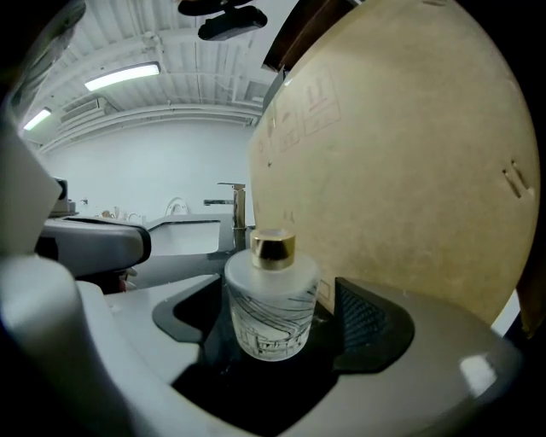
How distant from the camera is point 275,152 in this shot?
20.4 cm

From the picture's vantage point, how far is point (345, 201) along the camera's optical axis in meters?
0.10

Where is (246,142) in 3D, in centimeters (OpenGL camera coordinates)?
(-57.6, 148.9, -237.4)

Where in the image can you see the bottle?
(271, 298)

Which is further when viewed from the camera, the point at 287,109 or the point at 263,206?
the point at 263,206

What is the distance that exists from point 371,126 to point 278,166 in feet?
0.50

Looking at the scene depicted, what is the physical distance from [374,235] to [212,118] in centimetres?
287.1

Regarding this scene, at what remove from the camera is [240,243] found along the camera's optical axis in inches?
13.41

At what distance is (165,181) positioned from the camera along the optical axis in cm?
185.8

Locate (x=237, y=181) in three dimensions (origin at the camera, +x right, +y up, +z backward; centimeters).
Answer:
(-72.9, 65.7, -238.3)

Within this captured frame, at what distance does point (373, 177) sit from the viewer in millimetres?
76

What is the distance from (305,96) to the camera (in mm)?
112

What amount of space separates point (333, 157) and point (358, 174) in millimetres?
29

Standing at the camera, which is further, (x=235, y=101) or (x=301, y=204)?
(x=235, y=101)

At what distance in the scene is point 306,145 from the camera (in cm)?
13.3

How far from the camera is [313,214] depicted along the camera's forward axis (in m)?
0.15

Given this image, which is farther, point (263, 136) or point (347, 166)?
point (263, 136)

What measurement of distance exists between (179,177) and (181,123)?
1102mm
